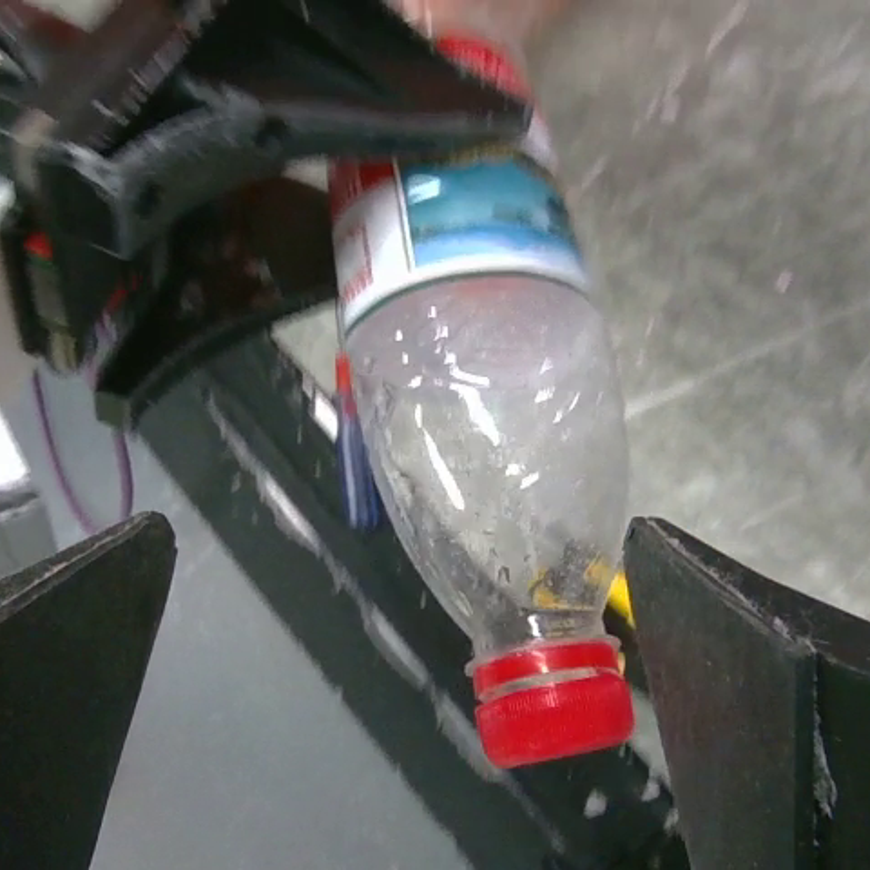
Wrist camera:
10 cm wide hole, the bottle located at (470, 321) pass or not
yes

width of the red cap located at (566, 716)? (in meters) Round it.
0.02 m

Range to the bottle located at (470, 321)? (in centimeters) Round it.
19 cm

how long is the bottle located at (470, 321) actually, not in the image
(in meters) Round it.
0.14 m

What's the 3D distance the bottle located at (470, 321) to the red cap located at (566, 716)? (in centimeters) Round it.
9 cm

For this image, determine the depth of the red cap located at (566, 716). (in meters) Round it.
0.15 m

